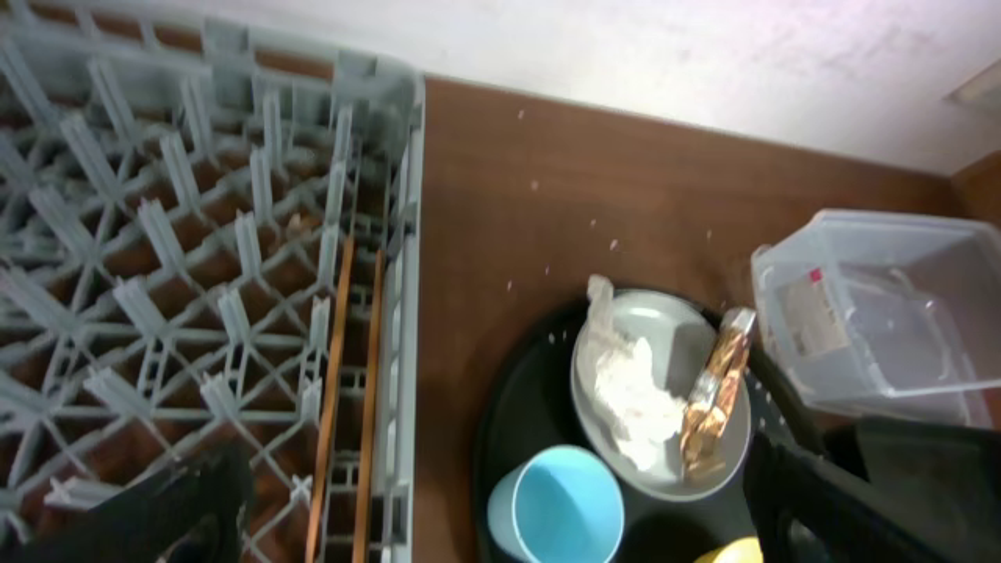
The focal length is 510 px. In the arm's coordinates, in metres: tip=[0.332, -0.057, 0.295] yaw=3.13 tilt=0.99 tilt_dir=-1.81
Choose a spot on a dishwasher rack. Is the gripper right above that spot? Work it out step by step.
Dishwasher rack: at (213, 138)
Spot straight below the gripper: (359, 527)
Offset right in the image ≈ -0.160 m
Offset up in the image ≈ 0.290 m
Image right, in the arm's axes = (cos(yaw), sin(yaw)) = (cos(3.13), sin(3.13)) = (-1.000, 0.012)
Image up, in the arm's axes = (-sin(yaw), cos(yaw)) = (-0.012, -1.000)
Move = offset right × image right + offset up × image up = -0.160 × (-1.000, 0.012) + 0.290 × (-0.012, -1.000) = (0.157, -0.292) m
Goal = tip + move = (0.332, -0.057) + (0.157, -0.292) = (0.489, -0.349) m
Distance to move = √(0.157² + (-0.292)²) = 0.332 m
Lined up (within 0.02 m)? 0.332 ≥ 0.02, so no
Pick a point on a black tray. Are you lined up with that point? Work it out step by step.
Black tray: at (676, 530)
Spot straight below the gripper: (359, 527)
Offset right in the image ≈ 0.263 m
Offset up in the image ≈ 0.005 m
Image right, in the arm's axes = (cos(yaw), sin(yaw)) = (cos(3.13), sin(3.13)) = (-1.000, 0.012)
Image up, in the arm's axes = (-sin(yaw), cos(yaw)) = (-0.012, -1.000)
Move = offset right × image right + offset up × image up = 0.263 × (-1.000, 0.012) + 0.005 × (-0.012, -1.000) = (-0.263, -0.002) m
Goal = tip + move = (0.332, -0.057) + (-0.263, -0.002) = (0.069, -0.059) m
Distance to move = √((-0.263)² + (-0.002)²) = 0.263 m
Lined up (within 0.02 m)? 0.263 ≥ 0.02, so no
